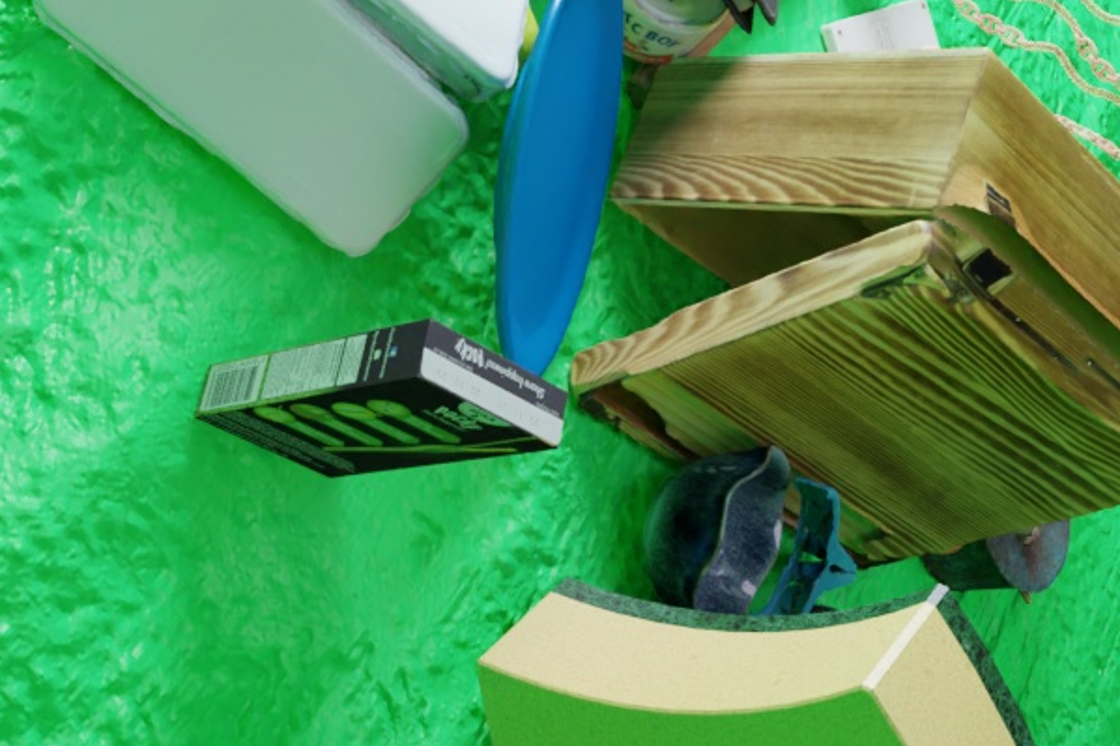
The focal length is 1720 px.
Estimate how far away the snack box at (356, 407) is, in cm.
73.1
